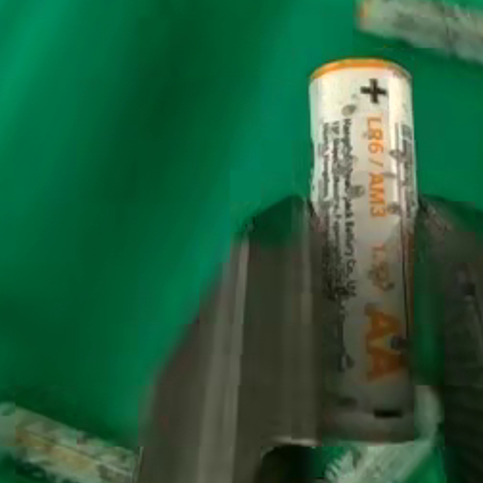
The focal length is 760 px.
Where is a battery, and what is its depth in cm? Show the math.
Position in the image: (363, 248)
Endpoints: (361, 60), (369, 441)
Size in the image = sqrt((369 - 361)^2 + (441 - 60)^2) = 381 px
Real size: about 4.9 cm
Distance = focal length * real size / size in the image = 760 * 4.9 / 381 = 9.8 cm
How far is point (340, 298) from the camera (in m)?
0.089
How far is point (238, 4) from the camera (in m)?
0.208
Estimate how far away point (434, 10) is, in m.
0.193
